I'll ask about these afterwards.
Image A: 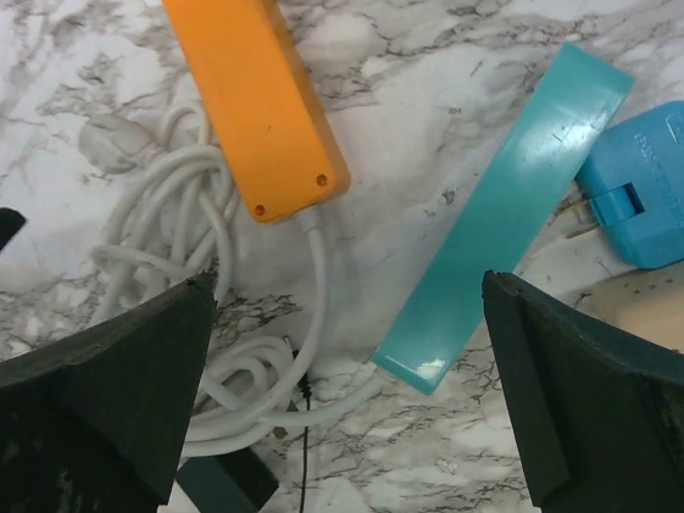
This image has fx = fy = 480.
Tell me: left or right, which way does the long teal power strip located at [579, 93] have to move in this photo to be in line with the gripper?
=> left
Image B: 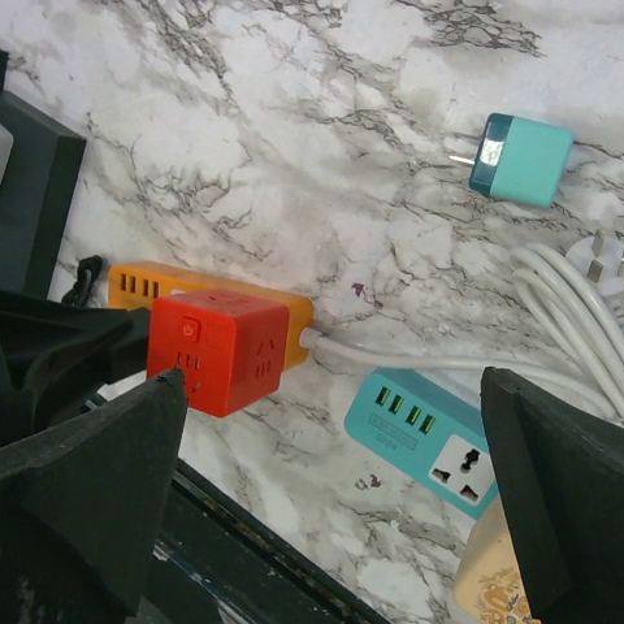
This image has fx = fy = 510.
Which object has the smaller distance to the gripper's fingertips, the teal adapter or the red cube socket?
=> red cube socket
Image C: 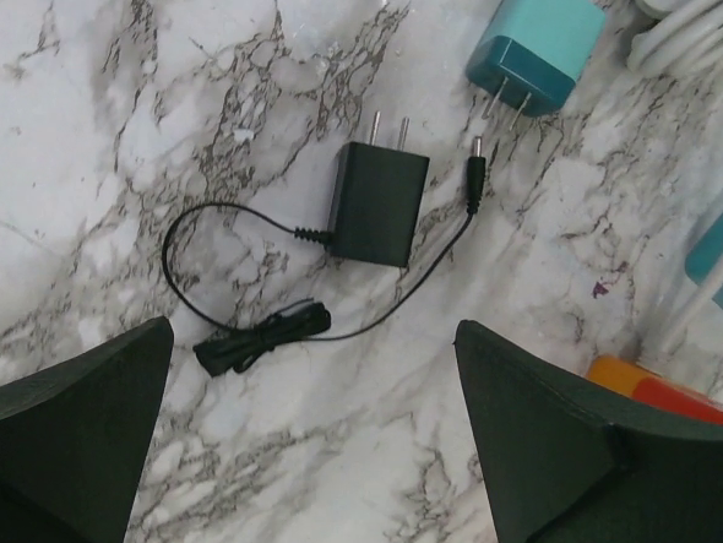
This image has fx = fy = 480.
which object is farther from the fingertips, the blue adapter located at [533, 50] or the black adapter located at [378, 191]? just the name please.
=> blue adapter
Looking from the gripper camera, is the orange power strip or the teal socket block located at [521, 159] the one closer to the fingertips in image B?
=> teal socket block
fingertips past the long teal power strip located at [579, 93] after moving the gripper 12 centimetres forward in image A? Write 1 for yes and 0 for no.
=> 1
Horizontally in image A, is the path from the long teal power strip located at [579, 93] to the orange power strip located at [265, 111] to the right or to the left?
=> left
